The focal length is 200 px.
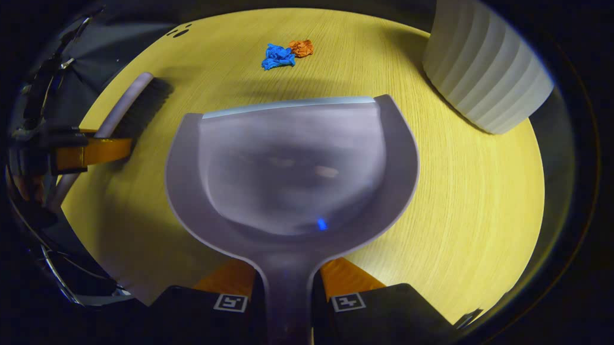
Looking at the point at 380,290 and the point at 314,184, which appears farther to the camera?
the point at 314,184

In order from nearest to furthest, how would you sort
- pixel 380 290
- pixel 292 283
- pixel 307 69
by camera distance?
pixel 380 290 < pixel 292 283 < pixel 307 69

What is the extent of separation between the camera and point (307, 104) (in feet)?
0.536

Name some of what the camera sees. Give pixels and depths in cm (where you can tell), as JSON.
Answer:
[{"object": "orange scrap", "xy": [301, 47], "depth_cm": 20.5}, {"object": "lilac dustpan", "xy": [292, 167], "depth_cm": 15.8}, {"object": "broom", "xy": [129, 109], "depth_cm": 16.7}, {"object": "bin", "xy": [485, 75]}, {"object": "blue crumpled scrap", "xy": [277, 57], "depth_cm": 20.2}]

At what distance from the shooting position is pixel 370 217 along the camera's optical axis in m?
0.131

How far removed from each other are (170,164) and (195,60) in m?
0.265

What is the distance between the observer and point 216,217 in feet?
0.453

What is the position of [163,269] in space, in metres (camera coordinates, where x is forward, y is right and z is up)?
(0.132, -0.145, -0.120)

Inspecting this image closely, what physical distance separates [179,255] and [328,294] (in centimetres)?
15.0

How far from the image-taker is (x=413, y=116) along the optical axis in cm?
17.9

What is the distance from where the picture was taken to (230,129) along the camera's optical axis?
165 millimetres

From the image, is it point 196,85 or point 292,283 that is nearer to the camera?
point 292,283

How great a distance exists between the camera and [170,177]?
0.123 meters

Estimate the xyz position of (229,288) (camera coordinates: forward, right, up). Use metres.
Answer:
(0.077, -0.039, -0.070)

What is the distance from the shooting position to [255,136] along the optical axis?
6.45 inches

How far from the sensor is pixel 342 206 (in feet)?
0.483

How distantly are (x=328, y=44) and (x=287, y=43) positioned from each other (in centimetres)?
6.5

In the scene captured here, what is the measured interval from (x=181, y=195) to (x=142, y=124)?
19.2 centimetres
